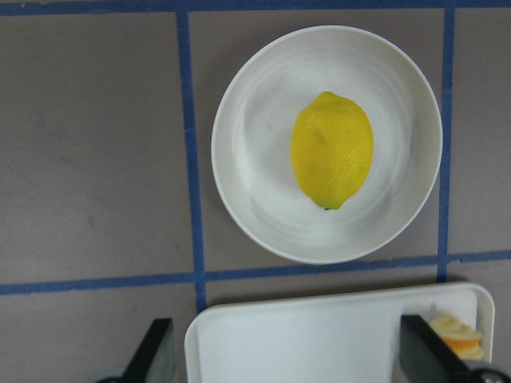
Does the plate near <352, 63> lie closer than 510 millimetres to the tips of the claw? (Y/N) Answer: Y.
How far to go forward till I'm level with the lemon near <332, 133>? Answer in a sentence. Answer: The fingertips would come level with the lemon near <332, 133> after a forward move of 12.1 centimetres.
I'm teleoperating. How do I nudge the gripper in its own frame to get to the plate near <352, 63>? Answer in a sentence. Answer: The TCP reaches the plate near <352, 63> after a tool-frame translation of 7.0 centimetres right, 14.9 centimetres up and 17.7 centimetres forward.
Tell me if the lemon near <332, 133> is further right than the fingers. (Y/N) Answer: Y.
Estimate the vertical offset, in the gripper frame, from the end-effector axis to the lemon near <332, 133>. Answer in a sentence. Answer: For the arm to point straight at the lemon near <332, 133>, its up/down shift in the gripper frame is 8.7 centimetres up.
